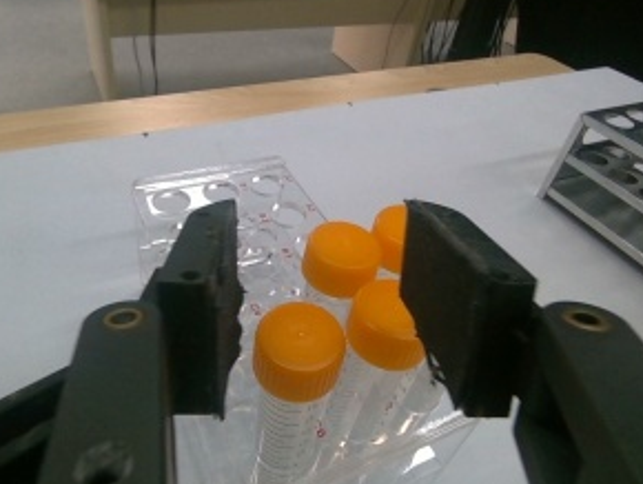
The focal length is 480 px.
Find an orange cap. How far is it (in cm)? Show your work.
Pixel: (300, 336)
Opposite edges: (299, 303), (299, 400)
Size in the image = 400 − 303 = 97 px
Real size ≈ 2.2 cm
Depth = focal length × real size ÷ size in the image = 480 × 2.2 ÷ 97 = 10.9 cm
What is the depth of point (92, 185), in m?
0.34
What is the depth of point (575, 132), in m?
0.34
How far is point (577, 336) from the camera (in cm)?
6.3
